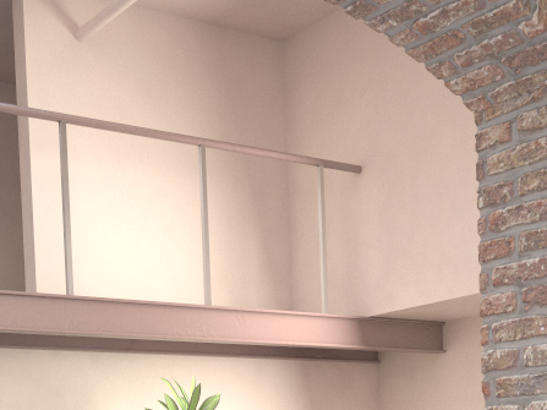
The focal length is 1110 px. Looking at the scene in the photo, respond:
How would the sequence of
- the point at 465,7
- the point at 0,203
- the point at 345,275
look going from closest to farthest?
the point at 465,7 < the point at 345,275 < the point at 0,203

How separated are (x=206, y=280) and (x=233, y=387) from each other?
109 cm

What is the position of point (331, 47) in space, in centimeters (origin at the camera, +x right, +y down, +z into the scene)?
(39, -100, 794)

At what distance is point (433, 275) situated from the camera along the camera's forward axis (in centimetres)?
683

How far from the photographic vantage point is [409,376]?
310 inches

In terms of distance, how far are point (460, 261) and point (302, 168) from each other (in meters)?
1.75

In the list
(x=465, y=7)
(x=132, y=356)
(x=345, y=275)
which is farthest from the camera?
(x=345, y=275)

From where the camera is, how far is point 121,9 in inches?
276

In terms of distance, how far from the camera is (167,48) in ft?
25.7

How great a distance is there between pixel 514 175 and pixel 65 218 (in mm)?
3507

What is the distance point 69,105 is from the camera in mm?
7324

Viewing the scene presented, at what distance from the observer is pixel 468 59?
10.5ft

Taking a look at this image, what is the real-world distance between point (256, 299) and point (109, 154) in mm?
1364

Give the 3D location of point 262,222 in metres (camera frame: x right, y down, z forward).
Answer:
(-0.08, 0.12, 7.99)

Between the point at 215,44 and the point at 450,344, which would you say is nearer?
the point at 450,344

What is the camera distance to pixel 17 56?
733 centimetres

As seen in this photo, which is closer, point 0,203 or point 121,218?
point 121,218

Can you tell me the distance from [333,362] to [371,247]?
106cm

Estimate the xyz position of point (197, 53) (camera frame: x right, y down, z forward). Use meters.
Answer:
(-0.50, -0.96, 7.97)

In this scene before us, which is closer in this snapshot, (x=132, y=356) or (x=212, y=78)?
(x=132, y=356)

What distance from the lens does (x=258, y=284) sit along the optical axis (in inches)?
309

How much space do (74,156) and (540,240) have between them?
4617mm

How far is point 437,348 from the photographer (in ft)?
25.0
